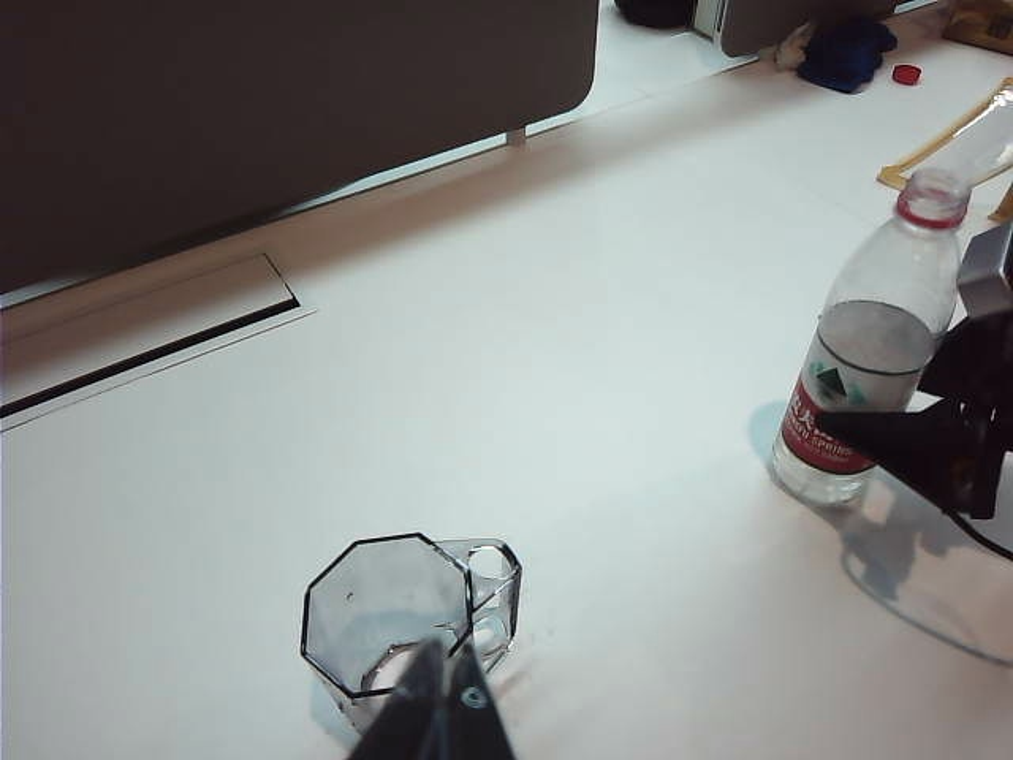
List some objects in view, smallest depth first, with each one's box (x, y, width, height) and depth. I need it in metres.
- clear glass mug: [301, 534, 220, 199]; 0.387 m
- black desk divider panel: [0, 0, 598, 291]; 0.591 m
- dark blue cloth: [798, 19, 99, 74]; 0.922 m
- red bottle cap: [893, 65, 28, 21]; 0.926 m

